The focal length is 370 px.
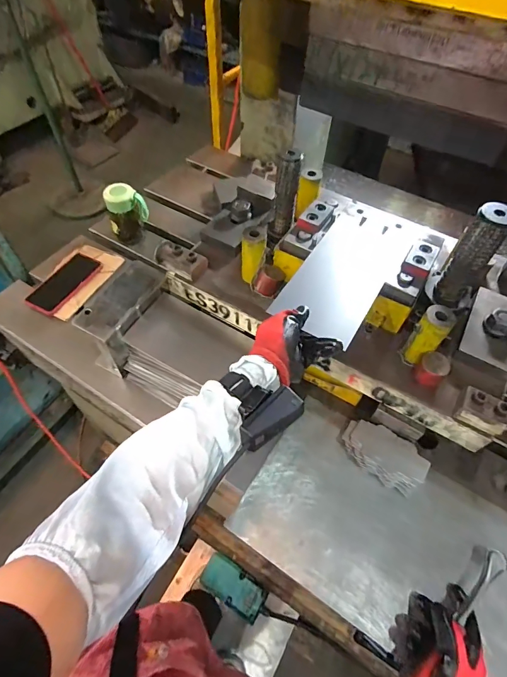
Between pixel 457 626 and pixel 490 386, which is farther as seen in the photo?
pixel 490 386

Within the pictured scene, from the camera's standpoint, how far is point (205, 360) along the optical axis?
0.683 metres

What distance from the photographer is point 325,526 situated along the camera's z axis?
56.5 centimetres

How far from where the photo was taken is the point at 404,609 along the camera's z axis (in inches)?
20.08

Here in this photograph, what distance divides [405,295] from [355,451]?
25.3 cm

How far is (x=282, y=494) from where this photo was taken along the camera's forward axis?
585 millimetres

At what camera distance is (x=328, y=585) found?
527mm

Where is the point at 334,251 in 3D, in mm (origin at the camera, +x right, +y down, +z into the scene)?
(128, -137, 593)

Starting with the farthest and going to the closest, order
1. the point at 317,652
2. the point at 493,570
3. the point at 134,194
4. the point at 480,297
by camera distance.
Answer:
1. the point at 317,652
2. the point at 134,194
3. the point at 480,297
4. the point at 493,570

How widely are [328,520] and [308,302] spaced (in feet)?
1.085

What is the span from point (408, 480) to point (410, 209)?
1.088 m

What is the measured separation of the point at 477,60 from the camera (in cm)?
32.8

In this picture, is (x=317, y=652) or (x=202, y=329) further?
(x=317, y=652)

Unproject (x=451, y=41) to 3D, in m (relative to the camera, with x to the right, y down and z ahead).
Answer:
(0.174, -0.260, 0.329)

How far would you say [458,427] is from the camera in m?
0.535

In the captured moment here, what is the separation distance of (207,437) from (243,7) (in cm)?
41.5

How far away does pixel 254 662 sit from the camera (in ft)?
3.662

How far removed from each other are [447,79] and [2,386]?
4.669ft

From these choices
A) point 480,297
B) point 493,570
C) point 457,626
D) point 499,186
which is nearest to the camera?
point 457,626

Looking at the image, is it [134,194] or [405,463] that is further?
[134,194]

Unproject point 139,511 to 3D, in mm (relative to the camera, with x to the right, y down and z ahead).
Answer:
(-94, 142, 308)

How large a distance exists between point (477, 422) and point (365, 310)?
21.0cm

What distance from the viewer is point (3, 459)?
146.9cm
